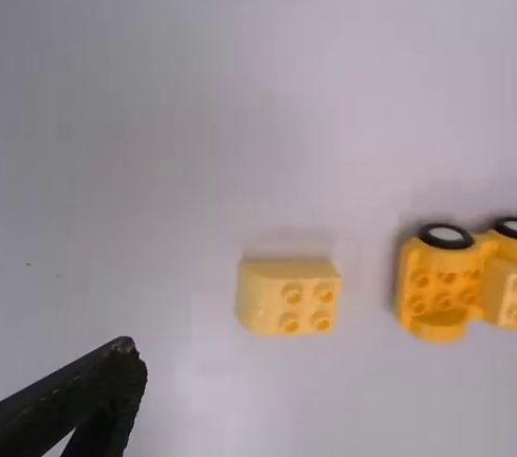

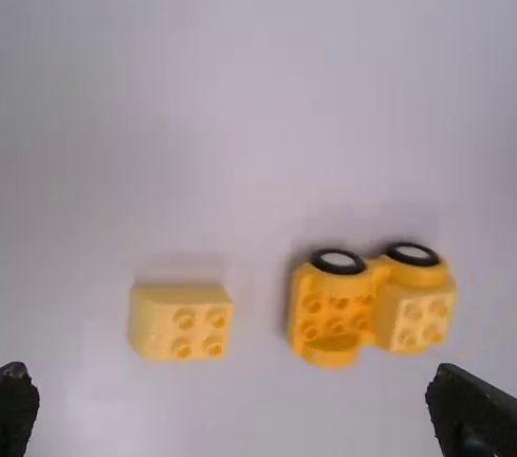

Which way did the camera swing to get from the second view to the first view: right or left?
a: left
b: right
a
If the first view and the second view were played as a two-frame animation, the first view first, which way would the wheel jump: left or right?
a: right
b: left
b
